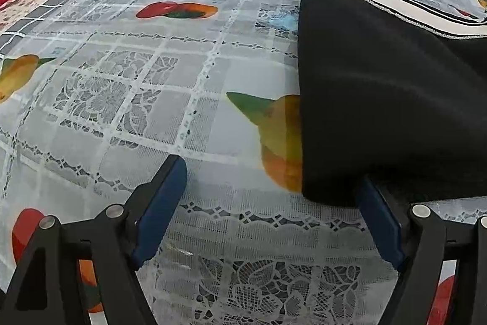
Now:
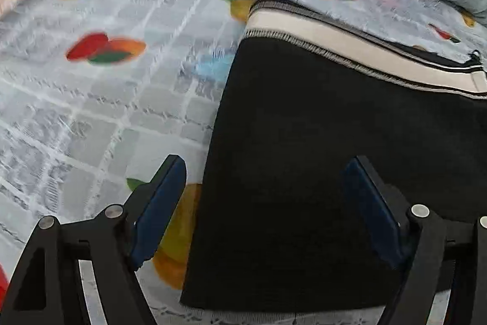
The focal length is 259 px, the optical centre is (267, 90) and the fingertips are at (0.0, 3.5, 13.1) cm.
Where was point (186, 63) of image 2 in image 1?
[259, 19]
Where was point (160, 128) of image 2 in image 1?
[251, 55]
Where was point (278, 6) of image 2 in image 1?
out of view
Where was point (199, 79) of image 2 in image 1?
[275, 28]
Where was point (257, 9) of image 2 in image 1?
out of view
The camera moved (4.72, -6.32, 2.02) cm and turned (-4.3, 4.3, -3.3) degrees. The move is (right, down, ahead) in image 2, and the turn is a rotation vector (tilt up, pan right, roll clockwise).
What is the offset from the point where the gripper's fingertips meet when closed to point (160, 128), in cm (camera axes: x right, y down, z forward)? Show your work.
Same point in image 1: (251, 55)
Lens distortion: small
Without the rotation = (251, 55) rotated by (4.3, -4.3, 3.3) degrees = (234, 33)
Parallax in y = 33 − 128 = -95 px
Pixels from centre = 33 − 90 = -57 px
Depth = (focal length × move down − pixels from centre × move ahead) ÷ parallax = (259 × (-6.32) − (-57) × 2.02) ÷ (-95) = (-1636.88 − (-115.14)) ÷ (-95) = -1521.74 ÷ (-95) = 16.0 cm
Right of the camera ≈ -7.1 cm
Down from the camera ≈ 2.5 cm
Offset = (right, down, depth) − fingertips = (-7.1, 2.5, 16.0) − (0.0, 3.5, 13.1) = (-7.1, -1.0, 2.9) cm
Between the fingers? no
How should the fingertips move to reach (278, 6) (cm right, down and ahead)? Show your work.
Same point in image 1: out of view, so can't triangulate
Depth by eye ≈ 22.7 cm
Right of the camera ≈ 1.0 cm
Down from the camera ≈ -7.7 cm
Offset = (right, down, depth) − fingertips = (1.0, -7.7, 22.7) − (0.0, 3.5, 13.1) = (1.0, -11.2, 9.6) cm
Between the fingers? no
